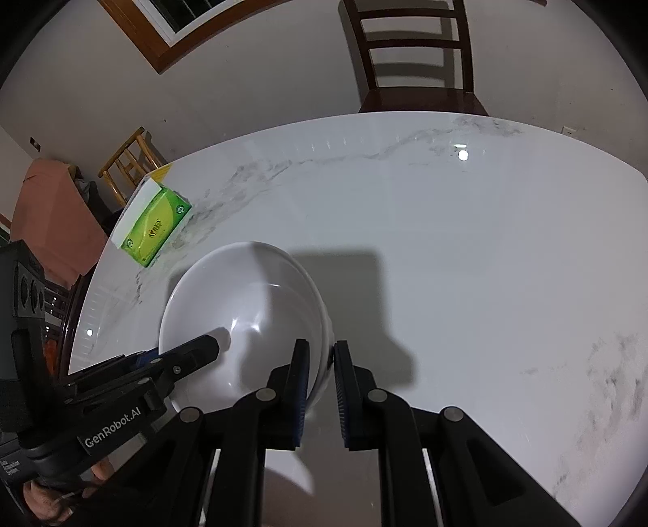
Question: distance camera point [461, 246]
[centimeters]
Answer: 19.8 centimeters

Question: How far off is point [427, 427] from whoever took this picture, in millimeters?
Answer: 64 millimeters

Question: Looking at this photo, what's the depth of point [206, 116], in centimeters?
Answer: 90.2 centimeters

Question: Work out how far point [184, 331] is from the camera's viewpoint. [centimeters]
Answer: 15.1 centimeters

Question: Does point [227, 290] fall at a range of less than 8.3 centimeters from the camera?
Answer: no

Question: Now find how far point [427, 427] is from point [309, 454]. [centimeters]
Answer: 15.1 centimeters

